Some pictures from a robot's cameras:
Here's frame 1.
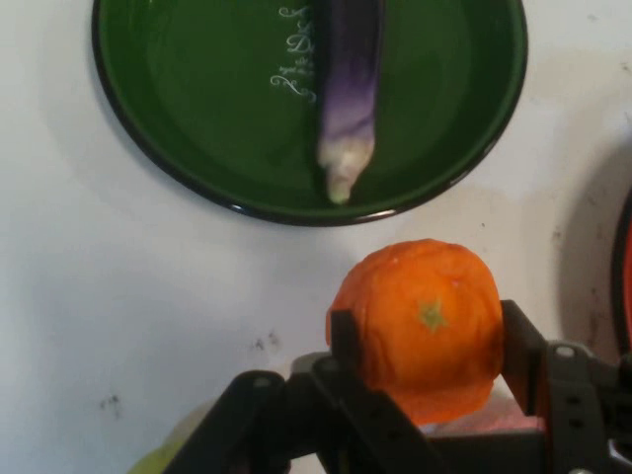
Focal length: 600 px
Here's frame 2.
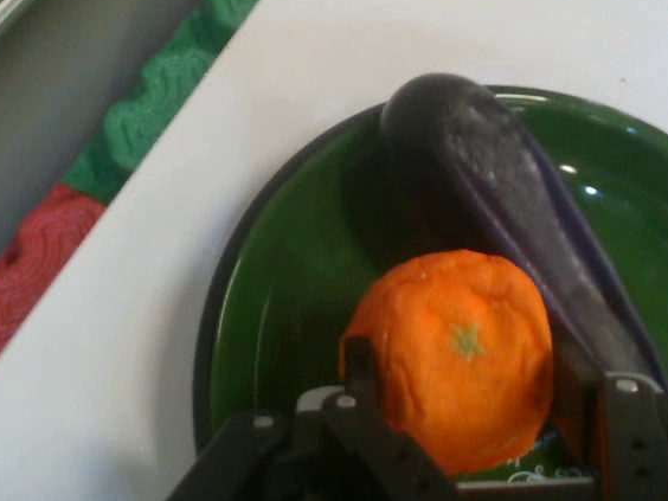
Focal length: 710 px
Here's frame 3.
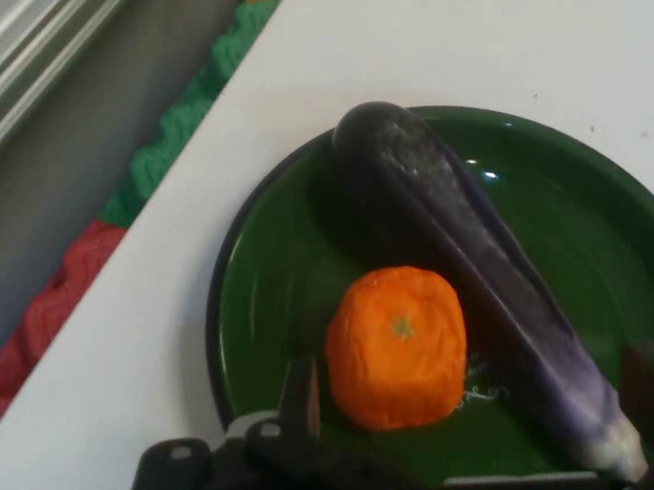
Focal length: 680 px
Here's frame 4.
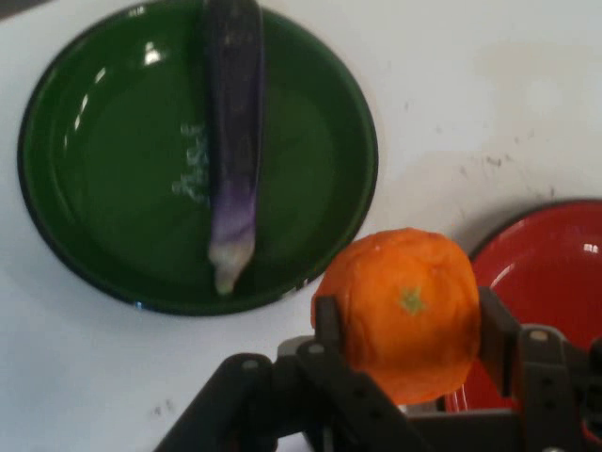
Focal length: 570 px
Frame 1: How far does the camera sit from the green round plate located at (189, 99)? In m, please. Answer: It's about 0.319 m away.
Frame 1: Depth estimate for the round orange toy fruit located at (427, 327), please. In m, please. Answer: Somewhere near 0.165 m.
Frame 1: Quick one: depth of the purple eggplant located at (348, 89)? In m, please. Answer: 0.300 m from the camera.
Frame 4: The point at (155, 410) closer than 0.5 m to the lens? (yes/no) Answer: Yes.
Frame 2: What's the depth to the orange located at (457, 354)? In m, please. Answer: The orange located at (457, 354) sits about 0.166 m away.
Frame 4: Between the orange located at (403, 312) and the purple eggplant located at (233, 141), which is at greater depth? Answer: The purple eggplant is further.
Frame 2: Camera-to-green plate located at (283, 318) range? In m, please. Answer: Depth: 0.240 m.
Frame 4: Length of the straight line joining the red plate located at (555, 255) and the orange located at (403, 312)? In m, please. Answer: They're about 0.275 m apart.
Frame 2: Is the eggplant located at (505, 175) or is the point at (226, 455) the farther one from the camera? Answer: That's the eggplant located at (505, 175).
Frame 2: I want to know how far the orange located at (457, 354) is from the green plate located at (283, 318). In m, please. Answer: Close to 0.087 m.
